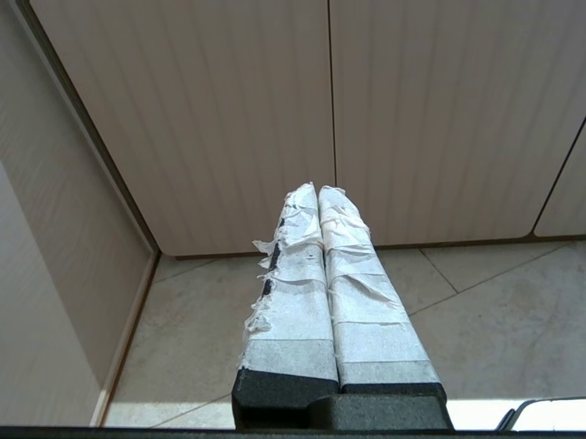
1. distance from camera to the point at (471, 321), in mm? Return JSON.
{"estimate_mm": 802}
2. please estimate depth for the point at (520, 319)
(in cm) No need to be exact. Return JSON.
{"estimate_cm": 79}
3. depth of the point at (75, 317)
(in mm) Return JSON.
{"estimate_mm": 649}
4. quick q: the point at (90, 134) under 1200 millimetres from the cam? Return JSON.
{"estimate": true}
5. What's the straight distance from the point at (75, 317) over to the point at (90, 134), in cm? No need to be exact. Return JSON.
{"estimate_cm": 33}
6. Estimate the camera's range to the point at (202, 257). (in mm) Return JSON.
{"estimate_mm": 992}
